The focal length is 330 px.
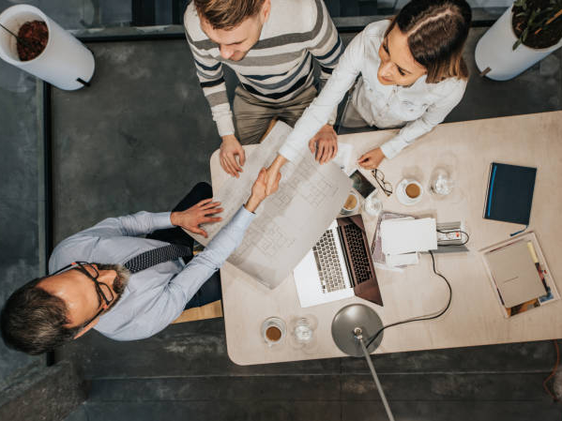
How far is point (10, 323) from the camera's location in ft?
3.37

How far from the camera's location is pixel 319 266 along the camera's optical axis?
1.38 meters

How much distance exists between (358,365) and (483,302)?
3.28 ft

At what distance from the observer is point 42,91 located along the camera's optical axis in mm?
2282

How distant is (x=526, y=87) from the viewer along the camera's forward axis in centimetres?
219

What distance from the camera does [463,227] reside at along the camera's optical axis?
1.38m

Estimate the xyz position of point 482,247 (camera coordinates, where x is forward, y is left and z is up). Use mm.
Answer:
(1371, -849, -154)

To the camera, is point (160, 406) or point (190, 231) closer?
point (190, 231)

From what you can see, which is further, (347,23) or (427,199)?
(347,23)

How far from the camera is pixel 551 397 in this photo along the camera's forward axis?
198cm

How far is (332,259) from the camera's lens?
4.51 feet

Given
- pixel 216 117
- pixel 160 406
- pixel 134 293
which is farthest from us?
pixel 160 406

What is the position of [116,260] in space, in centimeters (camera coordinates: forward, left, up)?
(132, 66, -20)

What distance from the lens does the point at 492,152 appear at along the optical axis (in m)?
1.39

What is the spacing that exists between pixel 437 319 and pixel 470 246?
1.10 feet

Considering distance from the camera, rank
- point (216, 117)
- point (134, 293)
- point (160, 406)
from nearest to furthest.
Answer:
1. point (134, 293)
2. point (216, 117)
3. point (160, 406)

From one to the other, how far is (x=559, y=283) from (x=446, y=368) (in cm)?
101

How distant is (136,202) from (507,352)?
2.61 meters

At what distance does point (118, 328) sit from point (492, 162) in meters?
1.67

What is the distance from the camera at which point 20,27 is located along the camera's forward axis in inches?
76.6

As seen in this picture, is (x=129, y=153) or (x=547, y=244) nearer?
(x=547, y=244)

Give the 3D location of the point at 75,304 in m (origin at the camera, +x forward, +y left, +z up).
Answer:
(1.07, 0.67, -0.31)

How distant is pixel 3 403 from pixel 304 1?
227cm
